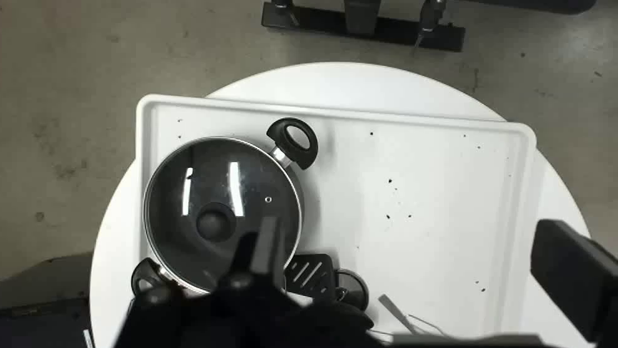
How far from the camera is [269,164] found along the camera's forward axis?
0.732 metres

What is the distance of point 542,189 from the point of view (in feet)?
2.380

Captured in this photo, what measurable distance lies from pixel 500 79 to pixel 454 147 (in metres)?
0.860

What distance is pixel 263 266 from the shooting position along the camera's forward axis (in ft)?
0.407

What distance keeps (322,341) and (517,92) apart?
5.076 ft

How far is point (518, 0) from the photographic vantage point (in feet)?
1.836

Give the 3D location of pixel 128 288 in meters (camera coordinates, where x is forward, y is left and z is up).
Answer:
(0.852, 0.335, -0.213)

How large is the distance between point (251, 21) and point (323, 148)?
0.932 meters

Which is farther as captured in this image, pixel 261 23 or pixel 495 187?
pixel 261 23

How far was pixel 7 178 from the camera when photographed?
172.3 centimetres

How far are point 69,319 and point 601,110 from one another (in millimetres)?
1629

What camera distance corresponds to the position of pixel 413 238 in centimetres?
75.2

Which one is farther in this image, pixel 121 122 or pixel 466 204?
pixel 121 122

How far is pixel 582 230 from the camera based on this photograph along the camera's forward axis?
0.725m

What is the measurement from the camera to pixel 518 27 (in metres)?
1.431

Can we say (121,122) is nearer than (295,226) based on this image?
No

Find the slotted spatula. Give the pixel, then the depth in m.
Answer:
[307, 273], 0.745 m

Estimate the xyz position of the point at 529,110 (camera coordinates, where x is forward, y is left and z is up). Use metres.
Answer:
(1.454, -0.710, 0.205)
